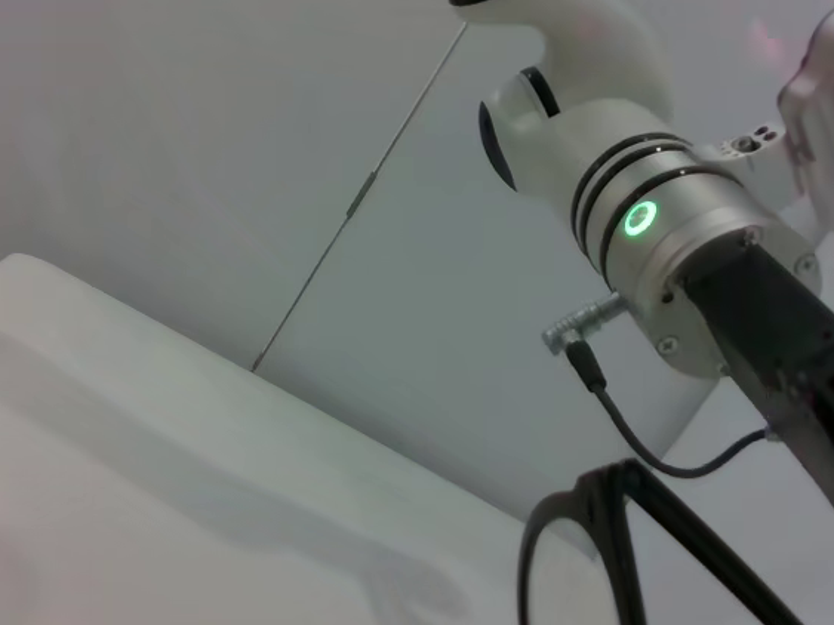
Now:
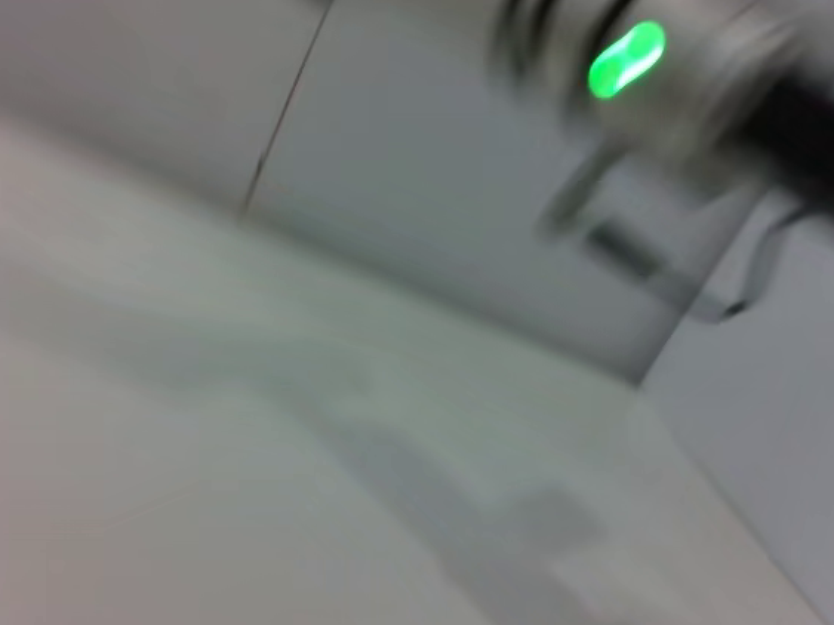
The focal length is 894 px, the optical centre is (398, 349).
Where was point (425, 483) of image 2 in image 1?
[393, 585]
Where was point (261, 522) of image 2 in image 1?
[258, 585]
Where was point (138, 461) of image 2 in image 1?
[166, 517]
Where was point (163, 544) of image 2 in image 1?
[181, 584]
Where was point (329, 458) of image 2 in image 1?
[316, 548]
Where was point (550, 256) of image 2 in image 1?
[522, 417]
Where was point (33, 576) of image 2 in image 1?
[84, 585]
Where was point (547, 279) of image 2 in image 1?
[517, 436]
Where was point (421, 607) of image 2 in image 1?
out of view
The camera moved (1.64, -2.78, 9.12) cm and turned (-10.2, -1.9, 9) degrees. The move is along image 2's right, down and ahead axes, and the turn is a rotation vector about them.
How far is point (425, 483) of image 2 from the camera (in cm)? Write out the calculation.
Match in image 1: (393, 585)
Lens distortion: small
Corrected for the turn = (393, 585) rotated by (10.2, 1.9, -9) degrees = (446, 417)
Shift in y = 417 − 483 = -66 px
Pixels from centre = 417 − 349 = 68 px
Depth = (focal length × move down − pixels from centre × move ahead) / shift = (894 × (-2.78) − 68 × 9.12) / (-66) = (-2485.32 − 620.16) / (-66) = -3105.48 / (-66) = 47.1 cm
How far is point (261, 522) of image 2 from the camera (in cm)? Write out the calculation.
Match in image 1: (258, 585)
Lens distortion: small
Corrected for the turn = (258, 585) rotated by (10.2, 1.9, -9) degrees = (317, 437)
Shift in y = 437 − 522 = -85 px
Pixels from centre = 437 − 349 = 88 px
Depth = (focal length × move down − pixels from centre × move ahead) / shift = (894 × (-2.78) − 88 × 9.12) / (-85) = (-2485.32 − 802.56) / (-85) = -3287.88 / (-85) = 38.7 cm
